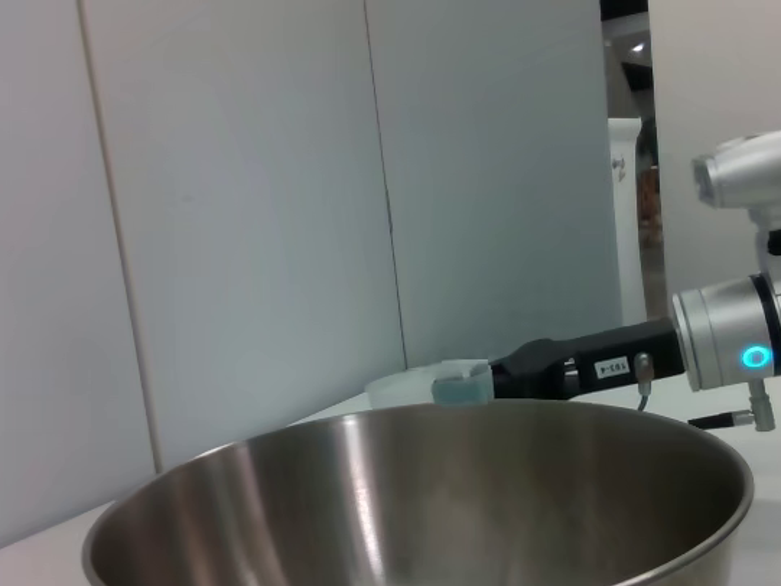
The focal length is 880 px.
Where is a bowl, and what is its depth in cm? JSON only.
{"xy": [410, 550], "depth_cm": 39.9}
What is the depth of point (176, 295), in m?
0.702
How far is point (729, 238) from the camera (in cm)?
261.7
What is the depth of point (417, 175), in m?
0.998
